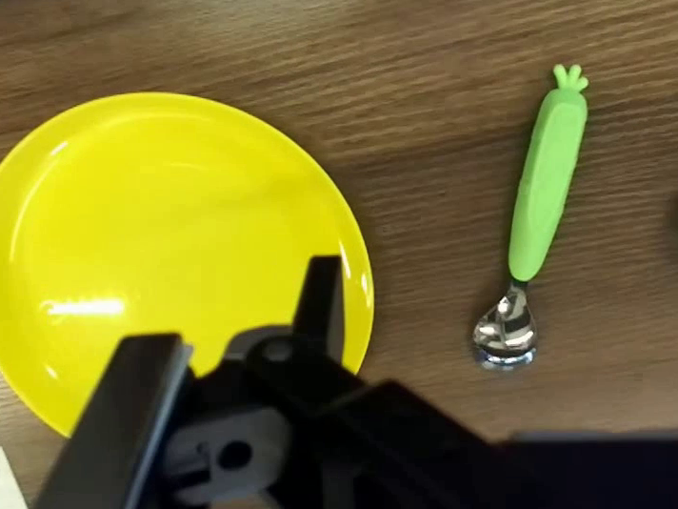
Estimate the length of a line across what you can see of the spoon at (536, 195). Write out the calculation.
Real size ≈ 14.5 cm
Edges: (498, 367), (565, 66)
Apparent size = √((565 - 498)² + (367 - 66)²) = 308 px
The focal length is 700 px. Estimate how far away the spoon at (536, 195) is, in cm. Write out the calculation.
Distance = focal length × real size / apparent size = 700 × 14.5 / 308 = 33.0 cm
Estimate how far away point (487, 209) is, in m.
0.324
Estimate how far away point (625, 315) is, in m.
0.333
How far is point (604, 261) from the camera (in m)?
0.327
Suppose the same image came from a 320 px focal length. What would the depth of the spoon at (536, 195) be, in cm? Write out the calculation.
Distance = focal length × real size / apparent size = 320 × 14.5 / 308 = 15.1 cm
